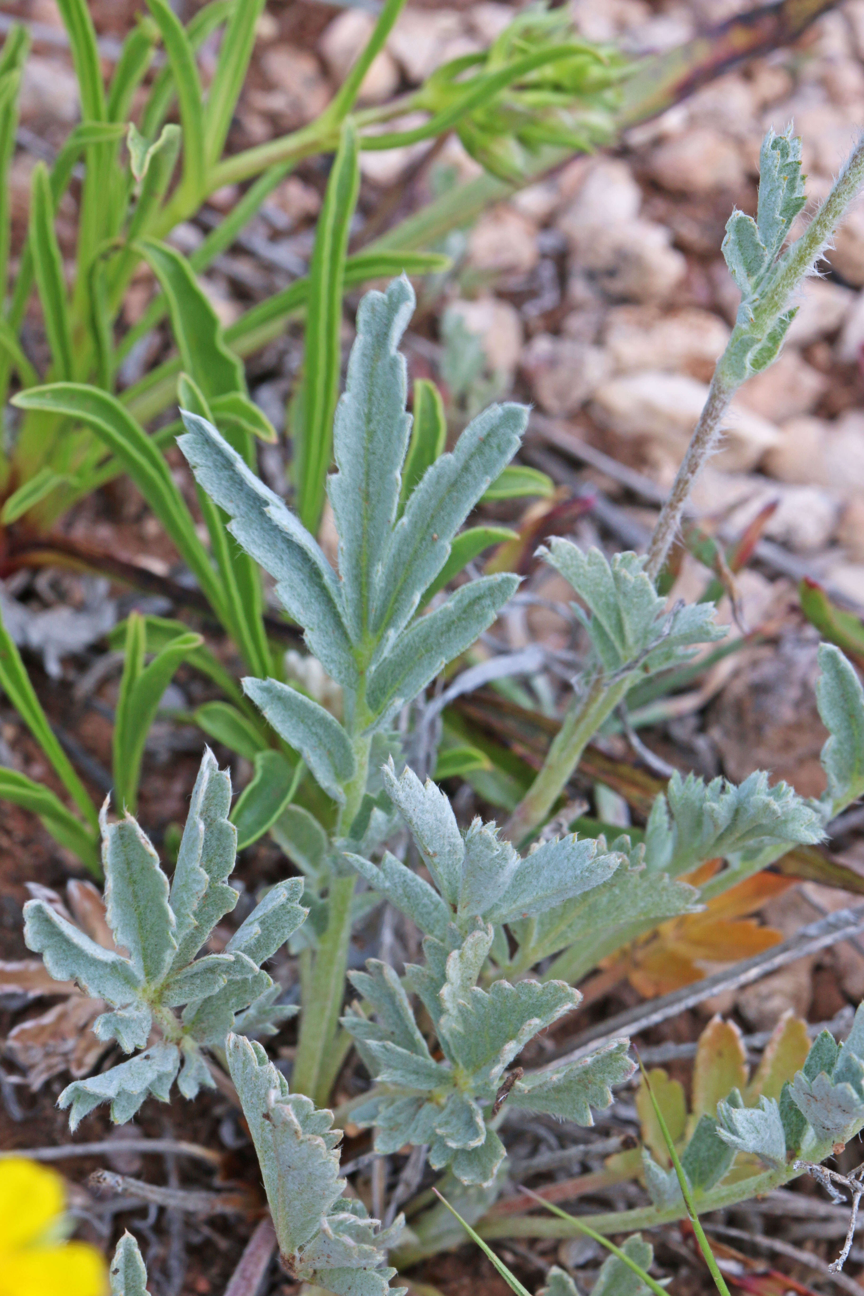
Of the hairy plant stem at (330,966) and the pale limestone rock at (678,416), nearest the camera position is the hairy plant stem.
The distance between the lens and the silver-green foliage clump at (170,955) is 0.160 meters.
Pixel (840,70) appears at a camera distance of 0.350 meters.
Seen from the camera, pixel (852,439) lies at a depth of 0.298 meters.
From the lens, pixel (556,422) is about 0.296 meters away.
Pixel (728,797) appears at a camera distance of 0.171 meters.
